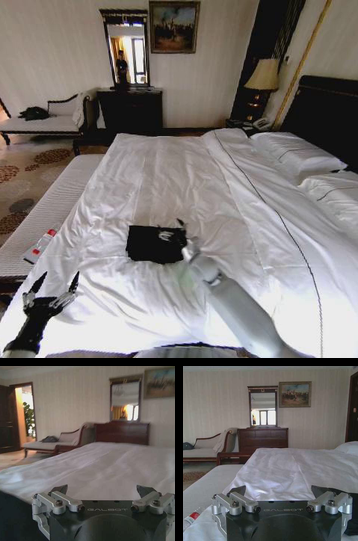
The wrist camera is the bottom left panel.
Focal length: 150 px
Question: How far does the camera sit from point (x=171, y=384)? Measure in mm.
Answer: 2817 mm.

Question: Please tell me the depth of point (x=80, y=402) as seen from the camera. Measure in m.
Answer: 3.727 m.

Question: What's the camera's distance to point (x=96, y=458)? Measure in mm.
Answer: 867 mm.

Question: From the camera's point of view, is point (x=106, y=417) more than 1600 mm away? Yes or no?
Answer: Yes.

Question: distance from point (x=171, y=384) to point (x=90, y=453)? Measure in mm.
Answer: 2822 mm.

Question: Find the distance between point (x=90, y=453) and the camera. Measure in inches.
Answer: 39.2 in.

